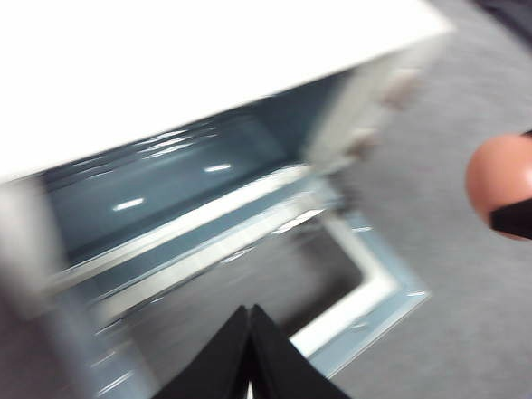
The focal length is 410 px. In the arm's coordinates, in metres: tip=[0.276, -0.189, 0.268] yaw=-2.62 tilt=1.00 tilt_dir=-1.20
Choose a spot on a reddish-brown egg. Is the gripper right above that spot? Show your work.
Reddish-brown egg: pixel (499, 169)
Spot straight below the gripper: below the image
Error right in the image ≈ 0.131 m
Error up in the image ≈ 0.094 m
Image right, in the arm's axes = (cos(yaw), sin(yaw)) = (cos(-2.62), sin(-2.62)) = (-0.867, -0.498)
Image up, in the arm's axes = (-sin(yaw), cos(yaw)) = (0.498, -0.867)
Move = error right × image right + error up × image up = 0.131 × (-0.867, -0.498) + 0.094 × (0.498, -0.867) = (-0.067, -0.147) m
New position = tip + move = (0.276, -0.189) + (-0.067, -0.147) = (0.209, -0.336) m
Distance to move = √((-0.067)² + (-0.147)²) = 0.162 m
Lined up (within 0.02 m)? 0.162 ≥ 0.02, so no
